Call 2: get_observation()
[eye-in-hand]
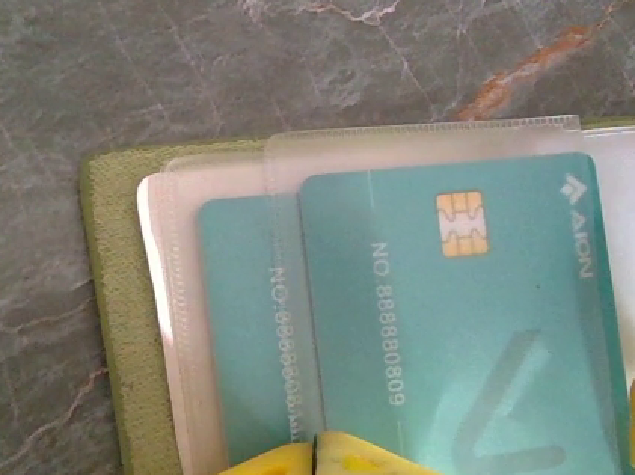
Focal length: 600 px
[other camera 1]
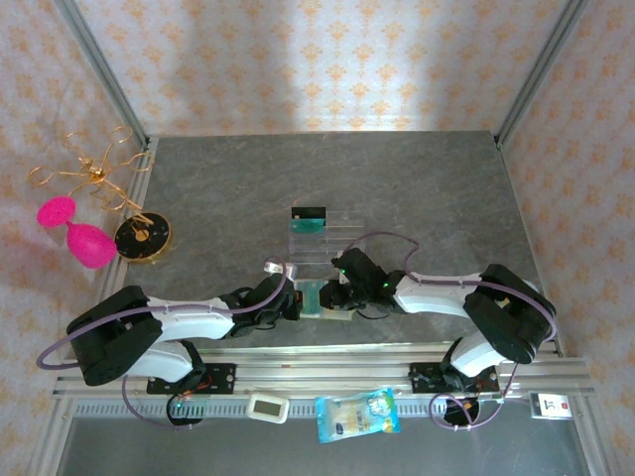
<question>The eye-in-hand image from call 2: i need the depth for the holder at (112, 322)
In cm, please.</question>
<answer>9.2</answer>
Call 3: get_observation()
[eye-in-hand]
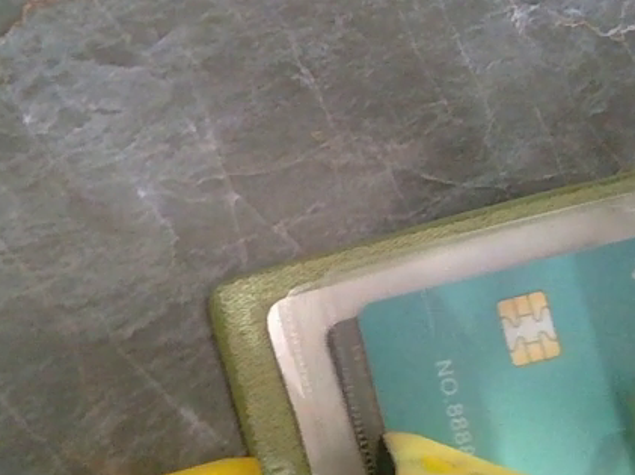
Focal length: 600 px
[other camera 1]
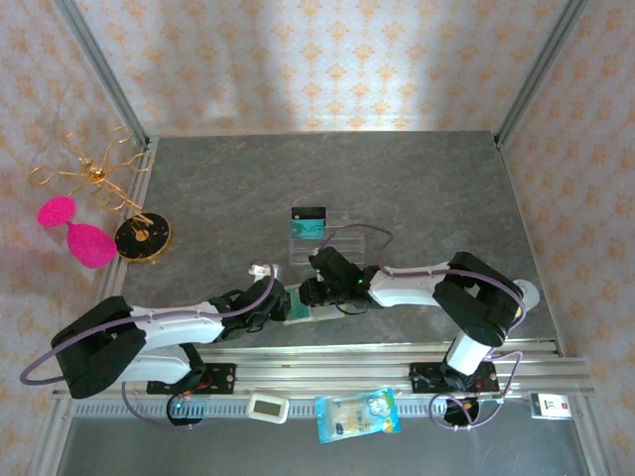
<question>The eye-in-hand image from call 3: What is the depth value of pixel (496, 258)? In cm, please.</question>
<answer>10.4</answer>
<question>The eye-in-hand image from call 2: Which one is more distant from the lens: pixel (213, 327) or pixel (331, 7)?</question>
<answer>pixel (331, 7)</answer>
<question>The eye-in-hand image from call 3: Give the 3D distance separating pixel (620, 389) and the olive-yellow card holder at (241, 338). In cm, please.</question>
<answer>6.3</answer>
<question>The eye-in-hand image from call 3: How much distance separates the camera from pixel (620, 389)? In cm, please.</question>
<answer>9.7</answer>
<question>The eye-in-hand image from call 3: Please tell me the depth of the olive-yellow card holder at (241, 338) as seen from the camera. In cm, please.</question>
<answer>9.6</answer>
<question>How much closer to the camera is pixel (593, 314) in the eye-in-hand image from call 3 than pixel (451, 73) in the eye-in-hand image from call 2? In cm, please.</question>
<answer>3.2</answer>
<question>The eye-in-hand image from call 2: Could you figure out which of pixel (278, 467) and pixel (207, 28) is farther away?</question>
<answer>pixel (207, 28)</answer>
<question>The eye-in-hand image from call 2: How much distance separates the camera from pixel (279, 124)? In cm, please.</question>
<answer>11.1</answer>
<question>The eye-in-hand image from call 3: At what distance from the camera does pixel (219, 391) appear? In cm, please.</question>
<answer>9.4</answer>
